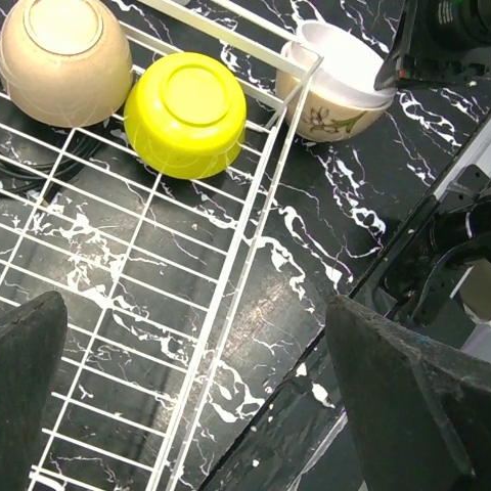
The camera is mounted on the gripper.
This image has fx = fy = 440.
Out of the white bowl at pixel (344, 79) and the yellow-green bowl at pixel (186, 99), the one positioned closer to the gripper's fingertips is the yellow-green bowl.
As seen in the photo, from the tan bowl at pixel (63, 43) the gripper is off to the right.
